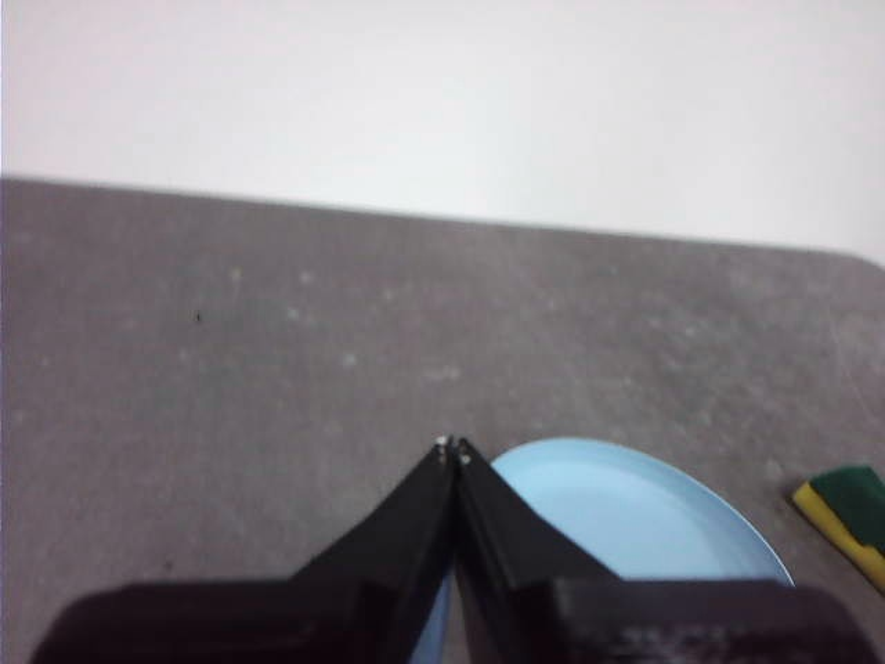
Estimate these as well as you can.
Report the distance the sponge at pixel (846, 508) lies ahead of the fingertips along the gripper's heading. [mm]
256 mm along the approach axis.
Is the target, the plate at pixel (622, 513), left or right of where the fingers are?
For the plate at pixel (622, 513), it's right.
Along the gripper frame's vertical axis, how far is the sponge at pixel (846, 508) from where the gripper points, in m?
It's 0.198 m down in the gripper's frame.
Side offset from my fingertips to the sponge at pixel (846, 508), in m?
Roughly 0.276 m to the right.
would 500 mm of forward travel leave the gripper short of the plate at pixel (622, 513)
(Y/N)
N
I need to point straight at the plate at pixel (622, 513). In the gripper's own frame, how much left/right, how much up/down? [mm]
It's 112 mm to the right and 186 mm down in the gripper's frame.
